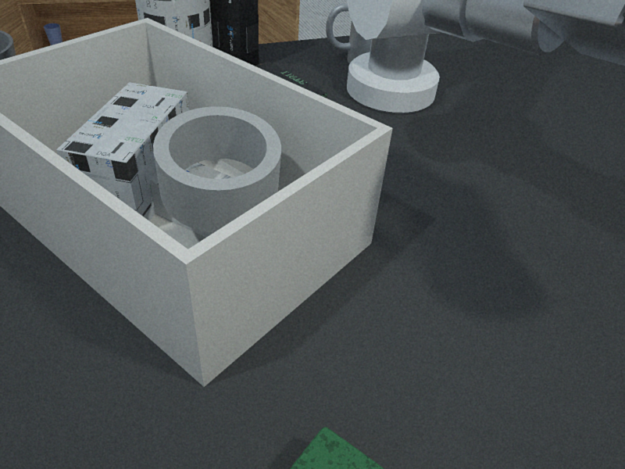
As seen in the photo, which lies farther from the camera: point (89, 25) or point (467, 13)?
Point (89, 25)
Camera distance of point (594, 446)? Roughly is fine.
14 inches
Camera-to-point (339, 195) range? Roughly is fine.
15 inches
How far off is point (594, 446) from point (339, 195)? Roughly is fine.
9 inches
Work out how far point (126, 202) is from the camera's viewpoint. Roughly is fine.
17 inches
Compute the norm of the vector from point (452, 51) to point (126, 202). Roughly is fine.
23 inches
